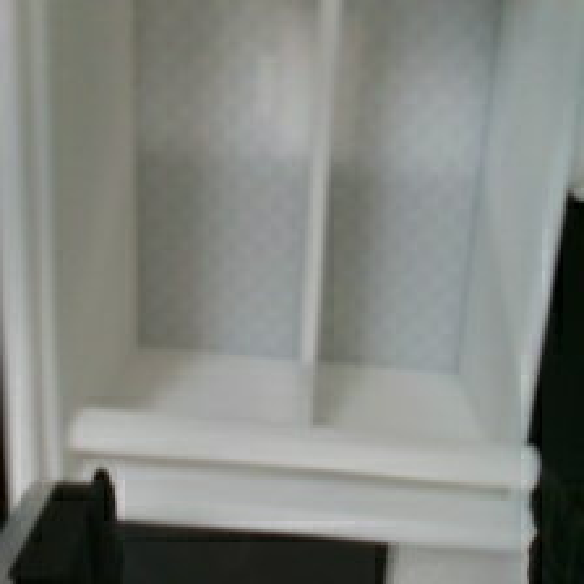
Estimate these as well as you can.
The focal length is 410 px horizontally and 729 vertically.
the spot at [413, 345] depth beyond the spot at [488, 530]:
4.9 centimetres
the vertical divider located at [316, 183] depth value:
14.9 centimetres
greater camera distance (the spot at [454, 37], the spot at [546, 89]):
The spot at [454, 37]
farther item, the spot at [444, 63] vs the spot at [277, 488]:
The spot at [444, 63]
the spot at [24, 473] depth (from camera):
10.2 centimetres
